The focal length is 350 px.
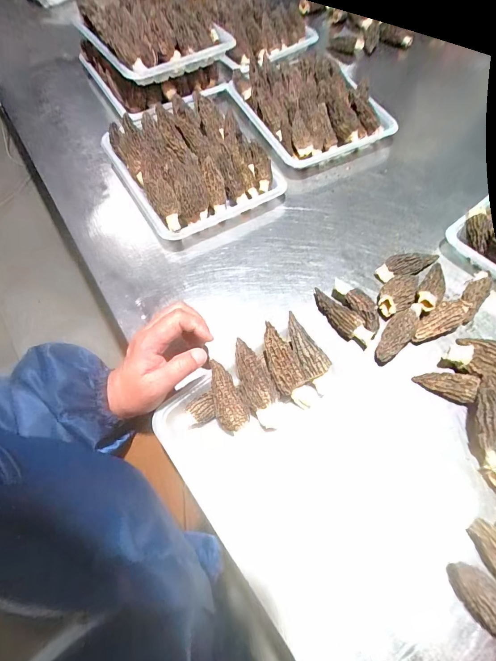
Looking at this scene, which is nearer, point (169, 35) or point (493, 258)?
point (493, 258)

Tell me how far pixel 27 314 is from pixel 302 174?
157.3 cm

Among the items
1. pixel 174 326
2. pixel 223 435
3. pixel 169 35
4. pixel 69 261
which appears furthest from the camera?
pixel 69 261

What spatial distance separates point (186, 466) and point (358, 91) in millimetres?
663

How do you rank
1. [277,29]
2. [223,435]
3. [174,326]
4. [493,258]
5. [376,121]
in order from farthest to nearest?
[277,29] → [376,121] → [493,258] → [223,435] → [174,326]

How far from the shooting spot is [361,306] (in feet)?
1.395

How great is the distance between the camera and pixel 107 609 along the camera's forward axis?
0.541 ft

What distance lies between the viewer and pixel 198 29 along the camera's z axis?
2.181 ft

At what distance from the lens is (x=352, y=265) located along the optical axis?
1.604 feet

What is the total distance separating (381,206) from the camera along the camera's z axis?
1.767 feet

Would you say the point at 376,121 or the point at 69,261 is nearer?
the point at 376,121

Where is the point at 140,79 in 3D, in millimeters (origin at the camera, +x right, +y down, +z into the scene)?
(-178, -418, 590)

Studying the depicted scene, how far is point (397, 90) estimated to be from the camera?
90.0 cm

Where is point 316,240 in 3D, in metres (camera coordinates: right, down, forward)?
(0.099, -0.130, 0.513)

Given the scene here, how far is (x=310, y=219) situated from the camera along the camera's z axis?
53.4cm

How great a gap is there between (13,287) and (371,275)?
1.704 meters

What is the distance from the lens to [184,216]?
1.620ft

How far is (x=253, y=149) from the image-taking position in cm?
53.5

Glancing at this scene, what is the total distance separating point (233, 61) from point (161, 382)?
2.313 feet

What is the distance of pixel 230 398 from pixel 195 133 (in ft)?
1.391

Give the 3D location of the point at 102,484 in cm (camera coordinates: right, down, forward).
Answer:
(-9.3, 9.9, 22.6)

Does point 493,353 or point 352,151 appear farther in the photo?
point 352,151

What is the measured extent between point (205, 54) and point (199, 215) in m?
0.344
